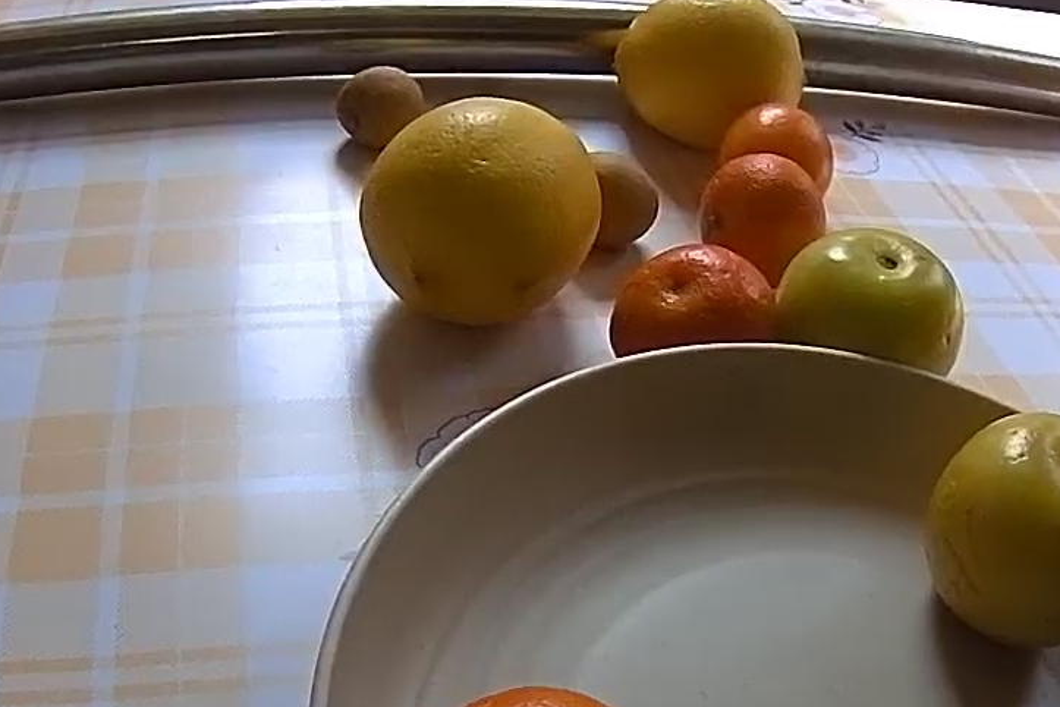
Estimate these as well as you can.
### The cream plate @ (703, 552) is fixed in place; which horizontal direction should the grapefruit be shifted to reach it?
right

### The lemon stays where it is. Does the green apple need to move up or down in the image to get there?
up

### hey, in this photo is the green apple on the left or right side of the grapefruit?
right

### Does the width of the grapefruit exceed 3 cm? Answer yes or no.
yes

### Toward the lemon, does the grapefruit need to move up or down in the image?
up

